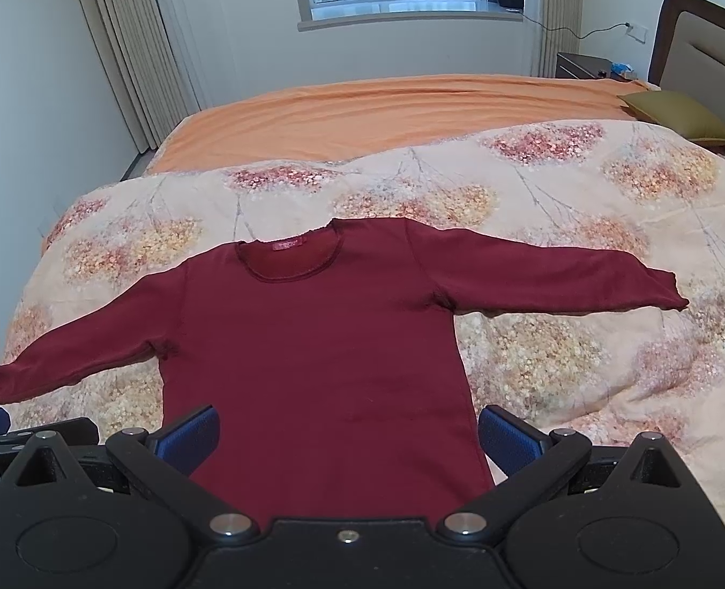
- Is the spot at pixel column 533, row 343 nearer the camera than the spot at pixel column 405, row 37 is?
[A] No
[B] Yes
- [B] Yes
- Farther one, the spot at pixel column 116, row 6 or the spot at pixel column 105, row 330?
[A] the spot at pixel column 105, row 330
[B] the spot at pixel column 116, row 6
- [B] the spot at pixel column 116, row 6
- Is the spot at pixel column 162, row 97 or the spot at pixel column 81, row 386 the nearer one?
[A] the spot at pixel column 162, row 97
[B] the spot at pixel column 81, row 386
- [B] the spot at pixel column 81, row 386
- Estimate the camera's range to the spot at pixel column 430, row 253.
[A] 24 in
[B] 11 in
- [A] 24 in
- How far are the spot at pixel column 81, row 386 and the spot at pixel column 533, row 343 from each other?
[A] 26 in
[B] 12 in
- [A] 26 in
